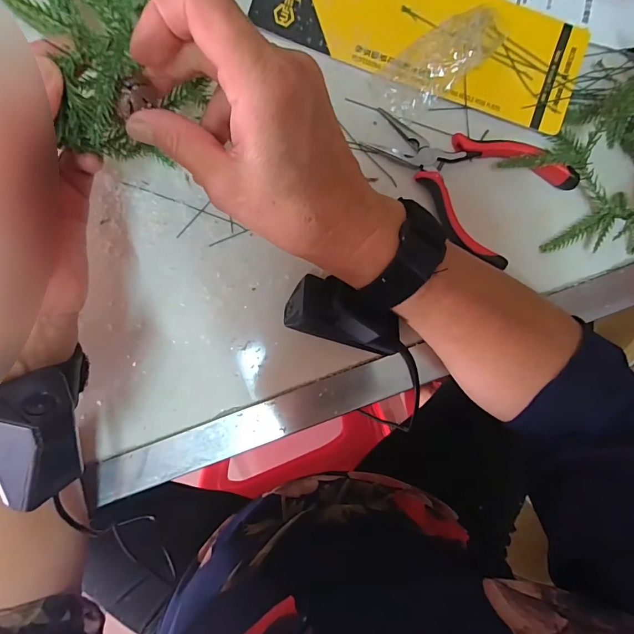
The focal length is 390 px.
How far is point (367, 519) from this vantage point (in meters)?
0.335

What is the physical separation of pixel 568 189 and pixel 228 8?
0.784ft

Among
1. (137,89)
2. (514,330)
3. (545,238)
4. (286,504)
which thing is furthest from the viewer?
(286,504)

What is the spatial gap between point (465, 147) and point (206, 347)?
220mm

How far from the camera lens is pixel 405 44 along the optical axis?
0.853ft

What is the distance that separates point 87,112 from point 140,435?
196 millimetres

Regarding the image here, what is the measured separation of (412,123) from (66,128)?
20.5cm

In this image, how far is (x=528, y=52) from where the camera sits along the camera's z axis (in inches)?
10.46

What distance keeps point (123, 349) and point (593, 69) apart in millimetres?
374

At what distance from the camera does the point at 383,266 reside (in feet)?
0.627

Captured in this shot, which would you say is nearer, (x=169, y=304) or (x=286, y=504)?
(x=169, y=304)

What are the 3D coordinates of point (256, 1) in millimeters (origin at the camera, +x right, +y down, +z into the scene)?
(-39, -206, 255)

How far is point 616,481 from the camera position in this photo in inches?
8.77

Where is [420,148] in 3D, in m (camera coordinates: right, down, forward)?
(0.069, -0.113, 0.261)

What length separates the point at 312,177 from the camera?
16.7 cm

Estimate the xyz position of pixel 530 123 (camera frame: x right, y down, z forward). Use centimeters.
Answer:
(14.6, -13.2, 26.6)

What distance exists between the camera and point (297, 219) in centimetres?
17.5

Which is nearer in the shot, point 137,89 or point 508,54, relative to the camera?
point 137,89

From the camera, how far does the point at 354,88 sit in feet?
0.865

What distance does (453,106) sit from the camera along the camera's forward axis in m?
0.265

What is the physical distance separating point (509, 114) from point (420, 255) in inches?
6.10

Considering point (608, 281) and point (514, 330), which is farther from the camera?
point (608, 281)

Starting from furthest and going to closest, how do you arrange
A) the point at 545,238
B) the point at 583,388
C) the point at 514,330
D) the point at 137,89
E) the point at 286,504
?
1. the point at 286,504
2. the point at 545,238
3. the point at 583,388
4. the point at 514,330
5. the point at 137,89
